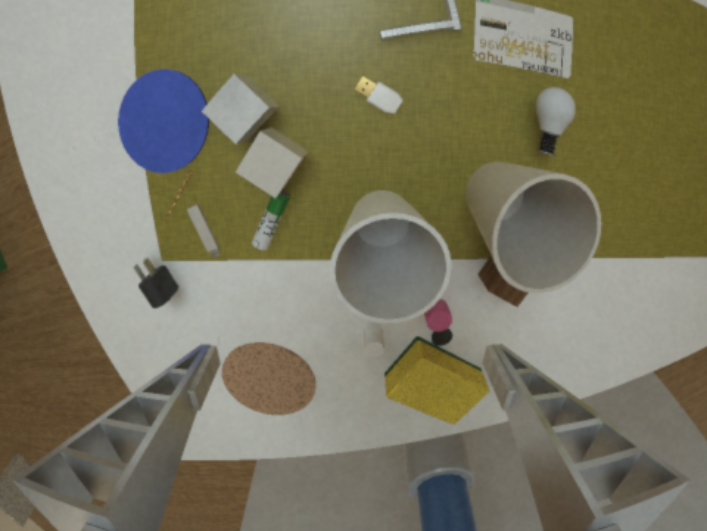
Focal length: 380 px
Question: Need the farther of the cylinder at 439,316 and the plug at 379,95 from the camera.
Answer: The cylinder.

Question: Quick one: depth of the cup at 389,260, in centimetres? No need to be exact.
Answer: ~29 centimetres.

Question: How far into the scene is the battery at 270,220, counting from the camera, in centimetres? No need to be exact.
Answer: ~29 centimetres.

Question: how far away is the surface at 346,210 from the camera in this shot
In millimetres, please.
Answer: ~300 millimetres.

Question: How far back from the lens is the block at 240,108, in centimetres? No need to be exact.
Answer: ~23 centimetres.

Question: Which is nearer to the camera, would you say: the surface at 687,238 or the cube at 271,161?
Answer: The cube at 271,161.

